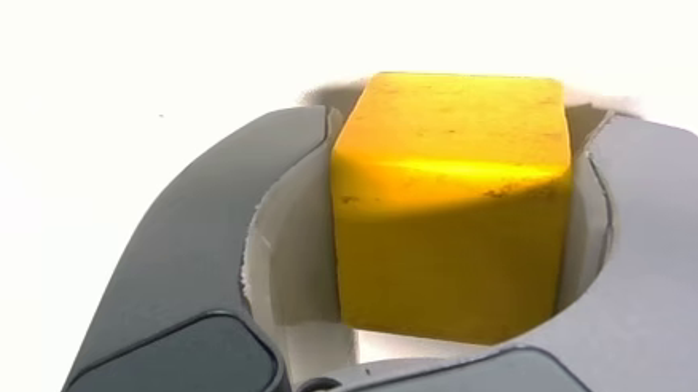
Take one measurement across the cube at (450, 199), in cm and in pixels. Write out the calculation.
Actual span ≈ 5.3 cm
Edges: (450, 74), (450, 340)
Apparent span = 340 - 74 = 266 px
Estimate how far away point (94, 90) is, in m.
0.163
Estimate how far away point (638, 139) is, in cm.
9.4
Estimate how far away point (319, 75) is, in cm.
14.4
